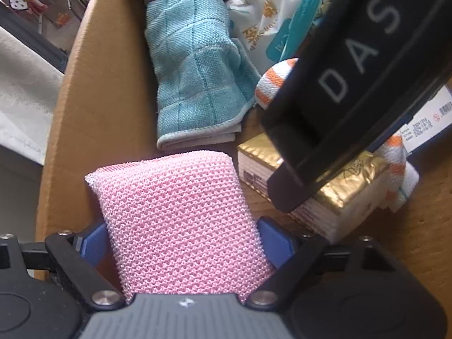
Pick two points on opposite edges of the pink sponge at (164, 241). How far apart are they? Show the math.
Real size ≈ 7.0 cm
Edges: (114, 258), (251, 213)
Size in pixels = √((251 - 114)² + (258 - 213)²) = 144 px
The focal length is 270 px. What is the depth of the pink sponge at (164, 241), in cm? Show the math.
Depth = focal length × real size / size in pixels = 270 × 7.0 / 144 = 13.1 cm
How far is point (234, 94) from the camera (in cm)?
19.0
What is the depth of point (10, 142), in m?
0.382
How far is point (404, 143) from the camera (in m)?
0.134
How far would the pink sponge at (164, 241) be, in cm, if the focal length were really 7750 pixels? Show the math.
Depth = focal length × real size / size in pixels = 7750 × 7.0 / 144 = 376.7 cm
